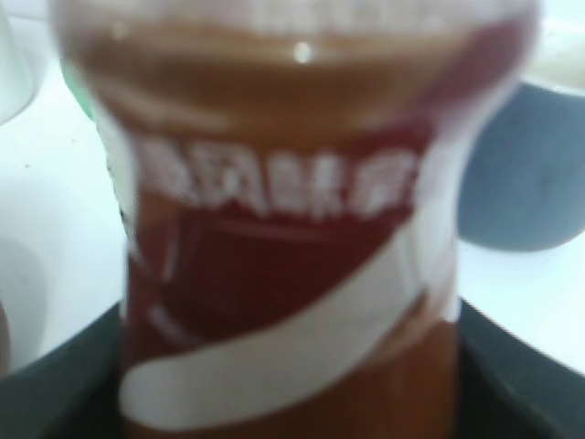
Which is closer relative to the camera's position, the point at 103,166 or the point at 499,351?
the point at 499,351

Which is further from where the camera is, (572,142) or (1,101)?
(1,101)

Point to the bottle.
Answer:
(293, 228)

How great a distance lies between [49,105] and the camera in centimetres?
27.3

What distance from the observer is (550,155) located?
0.547ft

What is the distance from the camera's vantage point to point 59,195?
0.707 feet

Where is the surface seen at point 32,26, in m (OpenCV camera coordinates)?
(-0.205, -0.137, 0.353)

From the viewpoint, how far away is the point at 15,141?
245 mm

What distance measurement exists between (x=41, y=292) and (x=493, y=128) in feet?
0.605

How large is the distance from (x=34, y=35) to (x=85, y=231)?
22.6 cm

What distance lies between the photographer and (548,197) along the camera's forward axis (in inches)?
7.01

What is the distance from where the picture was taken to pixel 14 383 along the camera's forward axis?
0.227 ft

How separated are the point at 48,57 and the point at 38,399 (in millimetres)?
317

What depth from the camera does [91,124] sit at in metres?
0.261

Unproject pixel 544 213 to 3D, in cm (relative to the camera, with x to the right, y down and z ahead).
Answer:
(10.2, 0.4, 18.4)

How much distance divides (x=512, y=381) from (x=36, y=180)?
226 millimetres

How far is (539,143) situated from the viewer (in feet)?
0.543

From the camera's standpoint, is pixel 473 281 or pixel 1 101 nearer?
pixel 473 281
